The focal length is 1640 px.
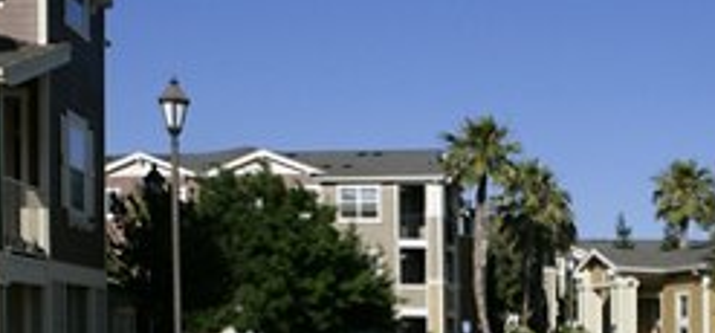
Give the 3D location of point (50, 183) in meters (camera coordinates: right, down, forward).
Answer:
(-5.04, 0.28, 27.62)

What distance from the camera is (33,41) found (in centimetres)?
2683

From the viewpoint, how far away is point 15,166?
2701 centimetres

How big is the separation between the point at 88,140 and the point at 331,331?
34014 mm

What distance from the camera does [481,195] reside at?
7886cm

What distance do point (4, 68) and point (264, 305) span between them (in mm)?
38321

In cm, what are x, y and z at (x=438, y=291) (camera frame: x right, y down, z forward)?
(393, 602, 7926)

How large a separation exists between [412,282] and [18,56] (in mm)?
56382

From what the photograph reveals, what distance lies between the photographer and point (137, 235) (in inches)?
1634

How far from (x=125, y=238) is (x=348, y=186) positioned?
3665 cm

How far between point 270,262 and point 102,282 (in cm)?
3002

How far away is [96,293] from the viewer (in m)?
30.9

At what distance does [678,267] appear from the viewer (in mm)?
65981

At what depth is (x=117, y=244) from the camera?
42708 millimetres

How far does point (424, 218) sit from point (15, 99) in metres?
53.0

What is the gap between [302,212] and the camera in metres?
62.2

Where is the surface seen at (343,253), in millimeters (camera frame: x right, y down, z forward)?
(-533, 3333, 63331)

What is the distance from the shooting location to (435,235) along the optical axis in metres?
79.1
